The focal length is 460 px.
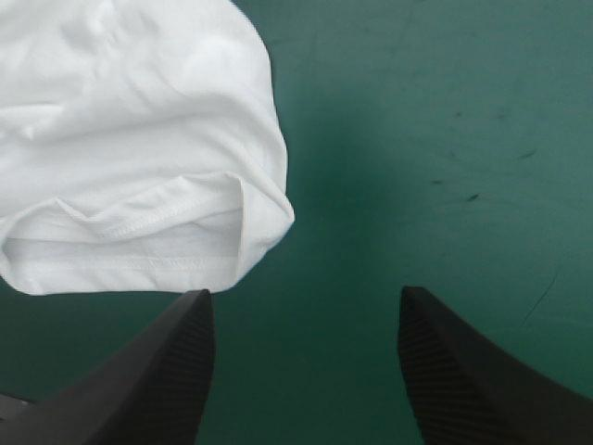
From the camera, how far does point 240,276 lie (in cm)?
23.9

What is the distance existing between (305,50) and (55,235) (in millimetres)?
162

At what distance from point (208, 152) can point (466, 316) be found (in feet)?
0.515

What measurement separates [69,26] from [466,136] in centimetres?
19.8

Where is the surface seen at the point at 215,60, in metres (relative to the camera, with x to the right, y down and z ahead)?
(-0.038, -0.066, 0.217)

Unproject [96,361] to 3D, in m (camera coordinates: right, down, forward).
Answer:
(-0.112, 0.090, 0.261)

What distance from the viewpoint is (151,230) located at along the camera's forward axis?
0.238 meters

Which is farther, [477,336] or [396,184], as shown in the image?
[396,184]

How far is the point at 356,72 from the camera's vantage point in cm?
22.1

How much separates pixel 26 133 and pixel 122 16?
7.8cm

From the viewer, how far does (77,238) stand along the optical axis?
9.60 inches

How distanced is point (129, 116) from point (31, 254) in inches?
3.78

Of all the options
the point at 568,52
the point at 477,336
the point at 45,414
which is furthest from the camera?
the point at 568,52

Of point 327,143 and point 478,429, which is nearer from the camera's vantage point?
point 478,429

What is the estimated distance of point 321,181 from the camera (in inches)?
9.09

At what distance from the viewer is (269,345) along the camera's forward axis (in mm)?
249

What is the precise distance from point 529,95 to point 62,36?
0.224 m

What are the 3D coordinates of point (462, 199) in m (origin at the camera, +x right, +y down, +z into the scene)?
(0.083, -0.001, 0.228)

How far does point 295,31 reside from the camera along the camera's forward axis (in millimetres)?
219

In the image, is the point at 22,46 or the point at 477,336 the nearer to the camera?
the point at 477,336

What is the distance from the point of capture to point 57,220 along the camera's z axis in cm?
24.2

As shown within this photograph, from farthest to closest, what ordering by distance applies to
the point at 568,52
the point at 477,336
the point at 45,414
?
1. the point at 568,52
2. the point at 477,336
3. the point at 45,414

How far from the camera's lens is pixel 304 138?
0.746ft
